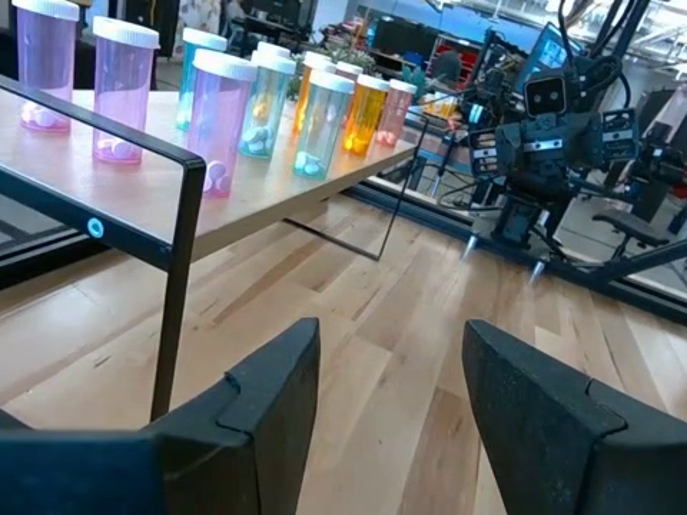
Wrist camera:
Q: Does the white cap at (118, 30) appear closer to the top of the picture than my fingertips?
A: Yes.
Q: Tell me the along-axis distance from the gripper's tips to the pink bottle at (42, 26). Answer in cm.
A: About 13.8 cm, forward only.
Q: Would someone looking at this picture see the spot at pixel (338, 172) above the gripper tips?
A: Yes.
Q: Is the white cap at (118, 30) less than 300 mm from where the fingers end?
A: Yes.
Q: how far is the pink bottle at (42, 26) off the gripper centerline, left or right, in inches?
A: 6.1 in to the left or so.
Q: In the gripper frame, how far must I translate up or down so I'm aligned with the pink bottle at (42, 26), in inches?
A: Move the gripper 3.3 in up.
